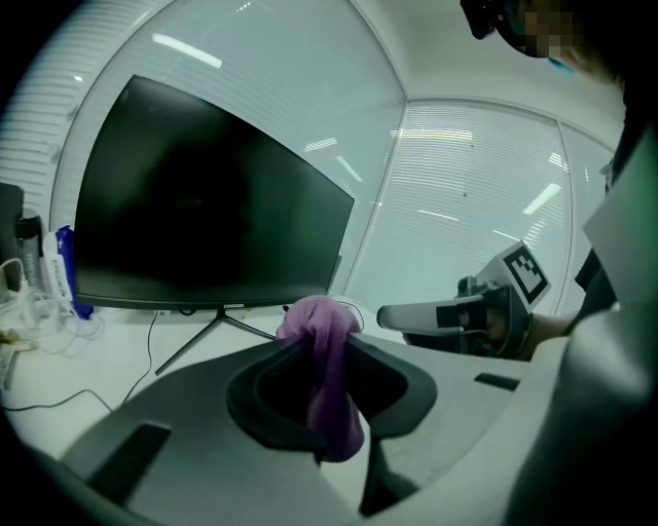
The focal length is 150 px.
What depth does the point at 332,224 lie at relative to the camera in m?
0.46

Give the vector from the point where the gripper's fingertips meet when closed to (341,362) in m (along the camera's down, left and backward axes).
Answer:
(0.012, 0.000, 0.020)

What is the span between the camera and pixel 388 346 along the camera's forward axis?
7.2 centimetres

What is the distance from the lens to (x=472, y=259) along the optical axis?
2.075 feet

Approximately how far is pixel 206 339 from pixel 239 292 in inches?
5.73

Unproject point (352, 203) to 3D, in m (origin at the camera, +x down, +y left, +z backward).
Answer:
(-0.195, -0.077, -0.502)

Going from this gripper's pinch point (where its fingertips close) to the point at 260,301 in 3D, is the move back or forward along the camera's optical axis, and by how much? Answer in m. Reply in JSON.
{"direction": "forward", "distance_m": 0.230}

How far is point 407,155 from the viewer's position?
85.5cm

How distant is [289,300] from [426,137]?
1267mm

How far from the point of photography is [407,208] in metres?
0.86

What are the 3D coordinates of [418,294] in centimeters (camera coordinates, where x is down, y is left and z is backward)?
(18.5, -50.4, -79.1)

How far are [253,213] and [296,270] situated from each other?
0.18m

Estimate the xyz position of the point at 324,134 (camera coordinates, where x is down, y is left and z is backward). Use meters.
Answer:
(-0.499, 0.019, -0.505)

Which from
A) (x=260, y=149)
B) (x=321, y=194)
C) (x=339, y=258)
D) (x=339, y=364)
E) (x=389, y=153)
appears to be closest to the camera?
(x=339, y=364)

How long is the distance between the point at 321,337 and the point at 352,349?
2.0 cm

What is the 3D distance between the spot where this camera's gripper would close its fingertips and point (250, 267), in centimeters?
25.8

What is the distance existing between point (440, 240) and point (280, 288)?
83.7 centimetres

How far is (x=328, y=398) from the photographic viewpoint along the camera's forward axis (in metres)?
0.08

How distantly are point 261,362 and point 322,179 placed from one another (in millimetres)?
409

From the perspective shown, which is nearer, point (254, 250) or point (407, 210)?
point (254, 250)

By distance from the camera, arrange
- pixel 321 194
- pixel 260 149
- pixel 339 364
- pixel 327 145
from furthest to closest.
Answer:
pixel 327 145, pixel 321 194, pixel 260 149, pixel 339 364

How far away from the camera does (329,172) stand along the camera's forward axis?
596 mm

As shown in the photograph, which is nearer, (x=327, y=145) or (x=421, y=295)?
(x=327, y=145)

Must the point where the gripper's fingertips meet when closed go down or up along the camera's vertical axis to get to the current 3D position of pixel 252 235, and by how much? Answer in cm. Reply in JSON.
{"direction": "up", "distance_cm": 10.4}

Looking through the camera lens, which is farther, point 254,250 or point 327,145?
point 327,145

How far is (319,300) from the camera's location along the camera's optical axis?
103mm

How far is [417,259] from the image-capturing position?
810mm
